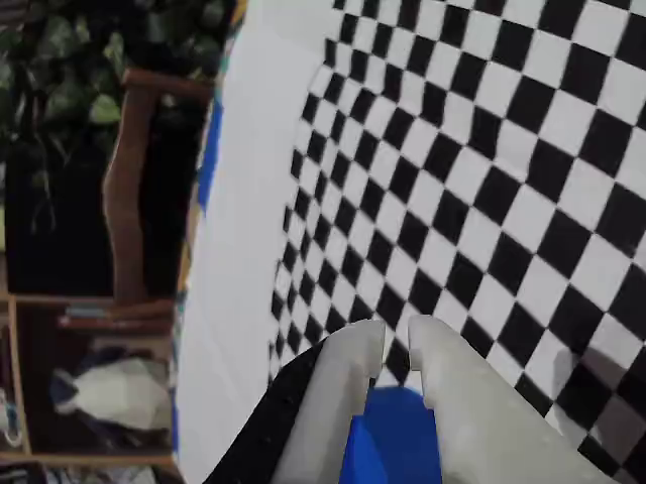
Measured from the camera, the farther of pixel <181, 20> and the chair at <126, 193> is pixel <181, 20>.
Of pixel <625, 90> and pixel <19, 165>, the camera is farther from pixel <19, 165>.
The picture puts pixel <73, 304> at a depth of one hundred sixteen centimetres.
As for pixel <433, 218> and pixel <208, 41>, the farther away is pixel <208, 41>.
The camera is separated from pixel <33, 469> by one hundred eight centimetres.
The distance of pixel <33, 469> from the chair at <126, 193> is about ninety-two centimetres.
